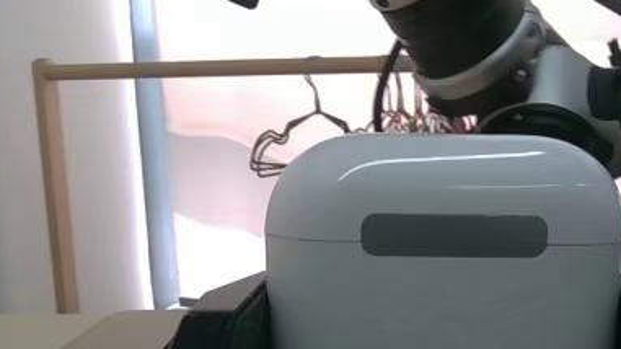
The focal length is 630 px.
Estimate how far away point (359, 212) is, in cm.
8.4
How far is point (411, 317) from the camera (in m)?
0.088
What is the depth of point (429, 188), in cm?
8.4
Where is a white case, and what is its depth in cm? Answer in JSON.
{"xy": [447, 266], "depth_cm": 8.7}
